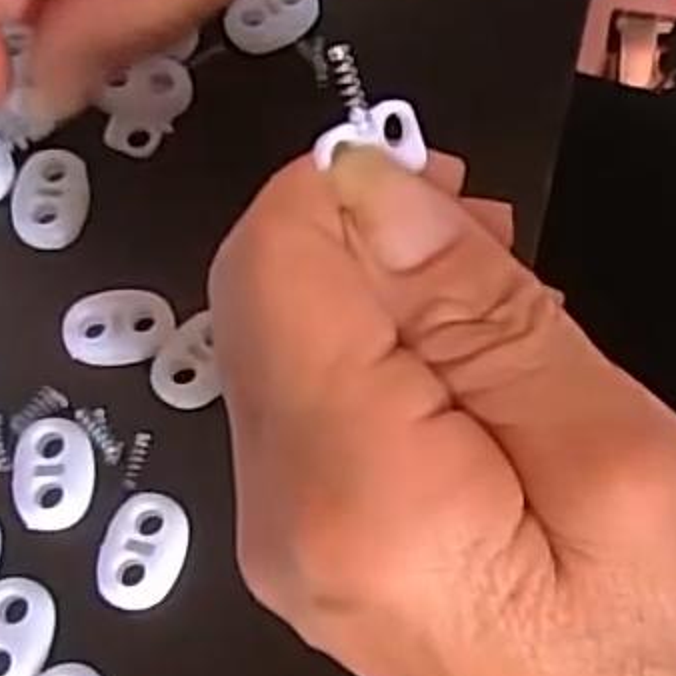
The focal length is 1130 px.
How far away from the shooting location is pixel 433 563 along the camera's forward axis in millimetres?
143

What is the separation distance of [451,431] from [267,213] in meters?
0.042

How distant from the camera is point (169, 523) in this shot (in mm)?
219

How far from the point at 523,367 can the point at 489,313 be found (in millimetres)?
10

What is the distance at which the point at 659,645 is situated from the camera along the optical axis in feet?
0.475

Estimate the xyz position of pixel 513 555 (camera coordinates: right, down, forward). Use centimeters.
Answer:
(2.3, 2.8, 14.3)

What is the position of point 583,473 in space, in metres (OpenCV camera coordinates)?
(0.032, 0.018, 0.144)

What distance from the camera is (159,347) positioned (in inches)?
9.26

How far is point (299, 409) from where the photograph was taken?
149 millimetres

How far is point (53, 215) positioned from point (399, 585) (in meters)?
0.136

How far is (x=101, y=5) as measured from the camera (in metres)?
0.214

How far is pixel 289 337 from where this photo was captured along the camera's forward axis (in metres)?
0.152

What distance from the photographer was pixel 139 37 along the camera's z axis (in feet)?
0.709

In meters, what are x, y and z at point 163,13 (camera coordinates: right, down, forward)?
(-0.032, -0.058, 0.212)

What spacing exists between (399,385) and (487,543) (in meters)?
0.024

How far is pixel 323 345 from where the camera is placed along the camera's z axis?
15.1 cm

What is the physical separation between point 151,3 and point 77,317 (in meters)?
0.065
